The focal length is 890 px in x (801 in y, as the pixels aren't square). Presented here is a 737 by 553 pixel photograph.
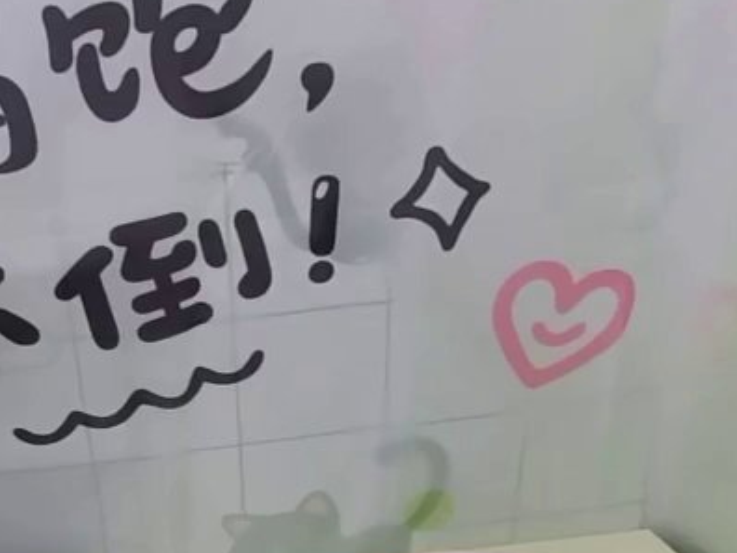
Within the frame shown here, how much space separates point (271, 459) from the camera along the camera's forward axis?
71.7 cm

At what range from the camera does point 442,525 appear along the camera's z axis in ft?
2.586

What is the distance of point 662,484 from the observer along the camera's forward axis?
2.672 feet

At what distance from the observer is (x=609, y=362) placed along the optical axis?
787 millimetres

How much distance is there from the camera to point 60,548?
2.230 ft

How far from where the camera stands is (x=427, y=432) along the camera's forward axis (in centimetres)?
75.6

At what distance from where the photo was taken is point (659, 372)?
0.792m

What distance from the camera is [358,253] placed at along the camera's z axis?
686 millimetres
